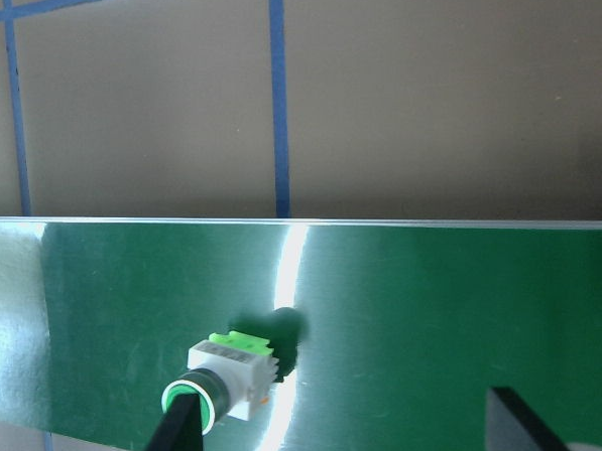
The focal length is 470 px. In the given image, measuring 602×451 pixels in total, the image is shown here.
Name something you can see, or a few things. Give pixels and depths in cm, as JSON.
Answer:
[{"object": "button", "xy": [220, 386], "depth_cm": 24.0}]

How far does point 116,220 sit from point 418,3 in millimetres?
229

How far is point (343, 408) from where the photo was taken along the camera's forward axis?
0.25 meters

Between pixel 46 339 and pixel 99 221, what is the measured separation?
0.10 metres

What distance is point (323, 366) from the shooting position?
0.25m

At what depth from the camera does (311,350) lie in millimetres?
254

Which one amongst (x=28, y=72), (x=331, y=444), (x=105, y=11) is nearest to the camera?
(x=331, y=444)

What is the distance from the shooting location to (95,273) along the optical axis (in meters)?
0.30

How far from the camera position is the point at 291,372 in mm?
259

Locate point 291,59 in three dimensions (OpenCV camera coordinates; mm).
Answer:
(-6, -112, 315)

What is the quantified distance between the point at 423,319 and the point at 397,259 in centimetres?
3.2

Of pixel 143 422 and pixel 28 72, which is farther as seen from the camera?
pixel 28 72

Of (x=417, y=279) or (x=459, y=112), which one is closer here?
(x=417, y=279)

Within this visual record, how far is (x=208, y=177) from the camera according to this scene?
0.35 m

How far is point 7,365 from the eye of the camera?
1.093ft

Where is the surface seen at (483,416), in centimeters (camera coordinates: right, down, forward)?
(8.9, 9.3, 22.5)

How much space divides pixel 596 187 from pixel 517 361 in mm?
116

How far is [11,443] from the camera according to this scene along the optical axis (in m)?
0.44
